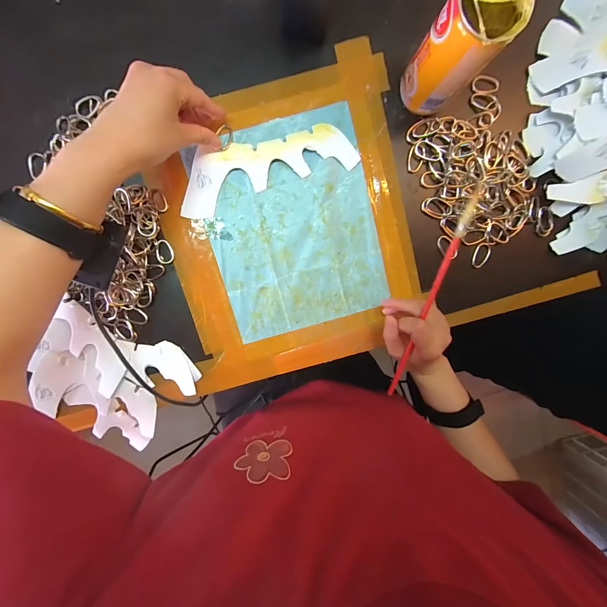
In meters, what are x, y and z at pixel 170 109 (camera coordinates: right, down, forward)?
(-0.121, -0.177, 0.260)

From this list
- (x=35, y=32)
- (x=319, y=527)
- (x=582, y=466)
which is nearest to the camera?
(x=319, y=527)

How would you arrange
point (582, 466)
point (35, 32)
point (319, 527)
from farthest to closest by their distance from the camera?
point (582, 466)
point (35, 32)
point (319, 527)

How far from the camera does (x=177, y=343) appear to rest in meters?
0.365

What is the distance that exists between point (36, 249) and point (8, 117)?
9.47 inches

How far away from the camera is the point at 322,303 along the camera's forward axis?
0.373m

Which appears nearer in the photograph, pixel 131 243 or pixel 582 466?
pixel 131 243

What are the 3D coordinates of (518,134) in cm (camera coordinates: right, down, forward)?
(27.1, -21.4, 36.1)

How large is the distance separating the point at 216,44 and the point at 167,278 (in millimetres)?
276

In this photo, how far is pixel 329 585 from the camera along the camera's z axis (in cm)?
16.0

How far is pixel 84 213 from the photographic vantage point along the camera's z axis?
0.235m

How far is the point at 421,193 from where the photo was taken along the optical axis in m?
0.365

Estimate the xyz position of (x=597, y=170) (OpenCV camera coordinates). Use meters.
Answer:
(0.342, -0.154, 0.333)

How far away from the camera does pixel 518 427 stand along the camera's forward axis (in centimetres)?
131.8

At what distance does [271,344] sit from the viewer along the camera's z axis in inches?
14.66

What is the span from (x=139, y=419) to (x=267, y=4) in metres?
0.521

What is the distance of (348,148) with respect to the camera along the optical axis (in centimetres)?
34.5

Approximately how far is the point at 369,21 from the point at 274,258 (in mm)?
299

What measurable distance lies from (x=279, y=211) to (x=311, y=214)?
4.1cm

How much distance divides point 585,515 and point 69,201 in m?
1.908

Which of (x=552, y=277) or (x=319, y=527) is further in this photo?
(x=552, y=277)

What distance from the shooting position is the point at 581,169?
0.337m

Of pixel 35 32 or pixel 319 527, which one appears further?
pixel 35 32
